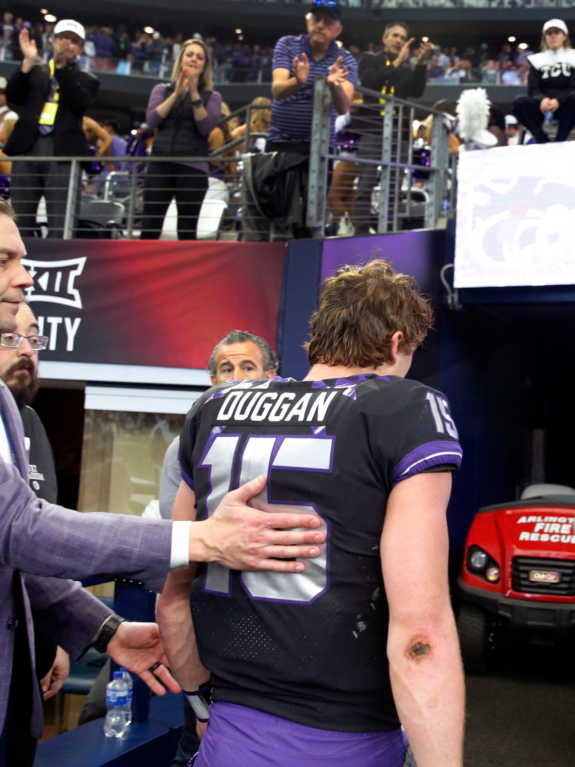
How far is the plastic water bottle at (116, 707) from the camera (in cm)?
309.2
